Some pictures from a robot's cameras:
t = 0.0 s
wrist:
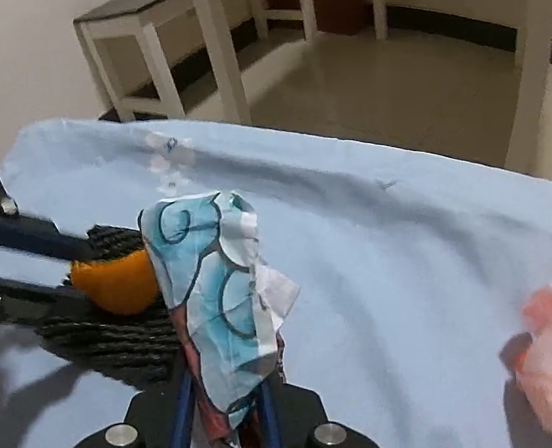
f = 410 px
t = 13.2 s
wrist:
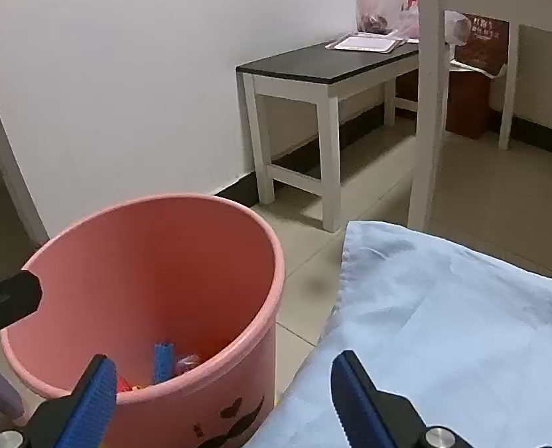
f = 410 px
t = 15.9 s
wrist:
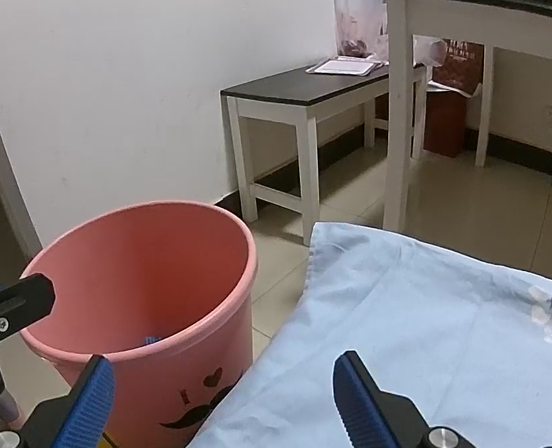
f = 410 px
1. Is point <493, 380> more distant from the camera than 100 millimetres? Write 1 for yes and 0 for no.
1
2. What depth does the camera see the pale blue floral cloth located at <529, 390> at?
approx. 235 millimetres
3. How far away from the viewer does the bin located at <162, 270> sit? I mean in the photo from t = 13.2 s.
approx. 396 millimetres
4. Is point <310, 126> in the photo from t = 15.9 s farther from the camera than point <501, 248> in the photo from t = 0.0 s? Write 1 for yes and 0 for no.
1
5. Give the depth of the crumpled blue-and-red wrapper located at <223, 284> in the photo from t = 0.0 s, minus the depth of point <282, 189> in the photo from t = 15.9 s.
-1407 millimetres
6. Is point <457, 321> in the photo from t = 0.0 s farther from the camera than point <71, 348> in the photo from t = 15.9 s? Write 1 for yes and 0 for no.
0
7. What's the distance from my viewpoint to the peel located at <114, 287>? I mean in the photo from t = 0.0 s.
approx. 164 millimetres
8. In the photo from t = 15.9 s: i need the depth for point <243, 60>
approx. 1179 millimetres
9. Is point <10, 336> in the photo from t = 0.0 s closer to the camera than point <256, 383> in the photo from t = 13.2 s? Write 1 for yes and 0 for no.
1
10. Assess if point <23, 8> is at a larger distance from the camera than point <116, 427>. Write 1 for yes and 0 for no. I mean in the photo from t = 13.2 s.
1
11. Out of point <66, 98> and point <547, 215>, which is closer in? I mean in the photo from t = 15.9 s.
point <66, 98>
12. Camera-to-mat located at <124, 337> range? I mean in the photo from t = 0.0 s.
approx. 172 millimetres
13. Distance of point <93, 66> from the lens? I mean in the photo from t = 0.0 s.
approx. 1117 millimetres
